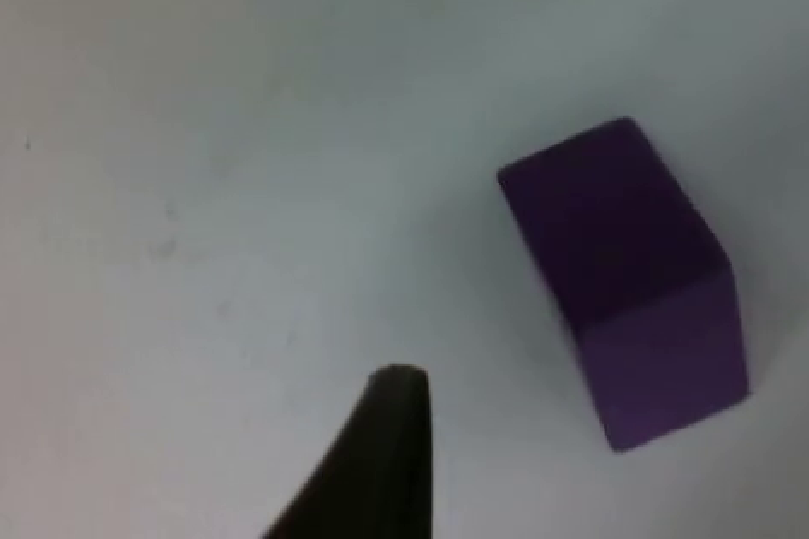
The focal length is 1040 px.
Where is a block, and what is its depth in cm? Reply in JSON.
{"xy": [630, 272], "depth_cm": 17.5}
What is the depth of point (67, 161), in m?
0.200
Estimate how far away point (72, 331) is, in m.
0.199
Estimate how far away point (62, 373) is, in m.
0.199
